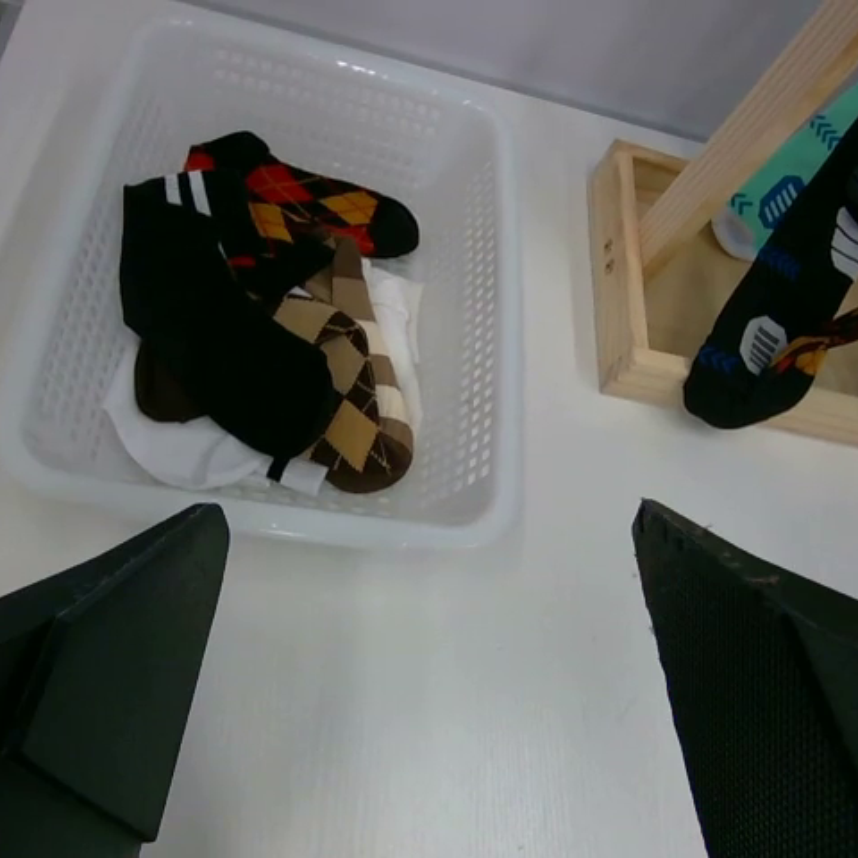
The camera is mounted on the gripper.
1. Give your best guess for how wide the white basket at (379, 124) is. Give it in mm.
about 269 millimetres
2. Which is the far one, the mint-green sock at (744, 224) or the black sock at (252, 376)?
the mint-green sock
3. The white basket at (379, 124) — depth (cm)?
about 51.9 centimetres
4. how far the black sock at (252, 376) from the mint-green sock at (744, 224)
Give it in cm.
about 48.7 centimetres
